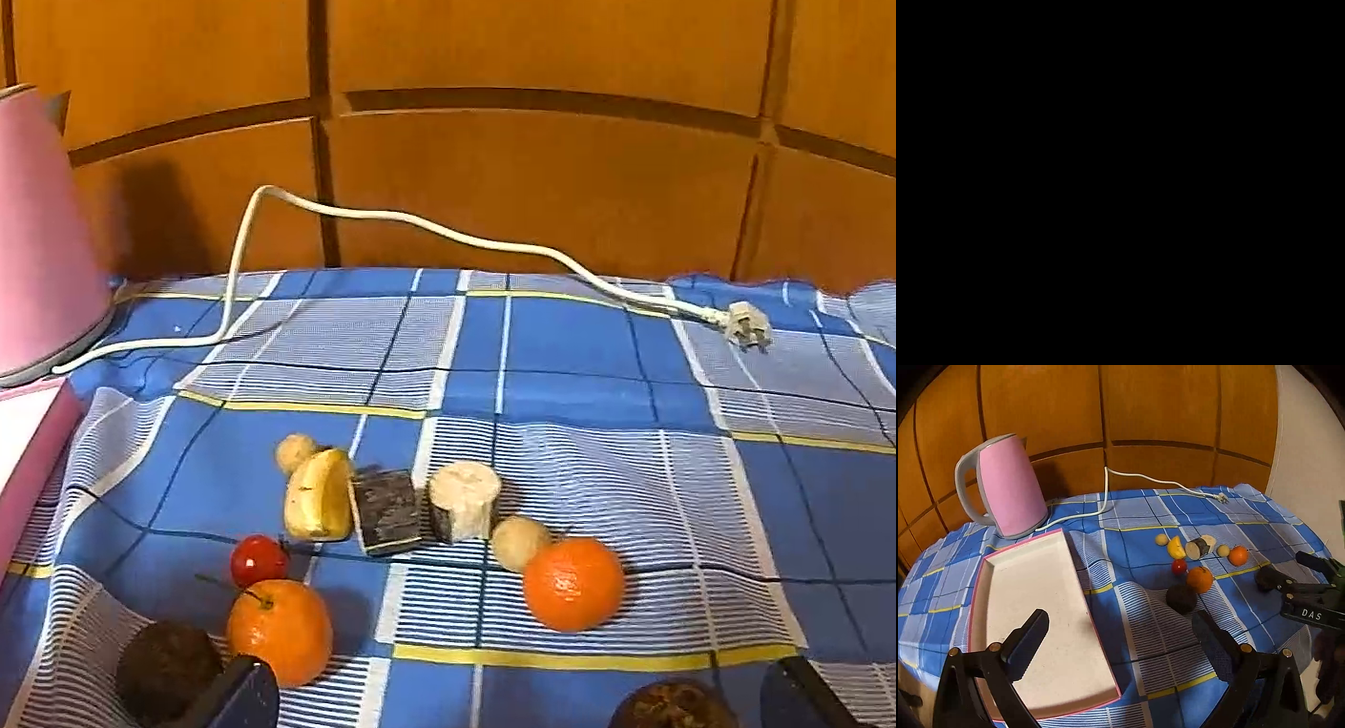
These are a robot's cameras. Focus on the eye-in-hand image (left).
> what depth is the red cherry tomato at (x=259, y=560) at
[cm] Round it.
22cm
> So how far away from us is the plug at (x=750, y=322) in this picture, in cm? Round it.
40cm
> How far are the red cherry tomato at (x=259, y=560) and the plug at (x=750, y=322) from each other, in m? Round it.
0.37m
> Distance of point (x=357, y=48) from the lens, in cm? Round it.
45cm
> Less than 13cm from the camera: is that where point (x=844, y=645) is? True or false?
false
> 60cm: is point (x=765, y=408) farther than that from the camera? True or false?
false
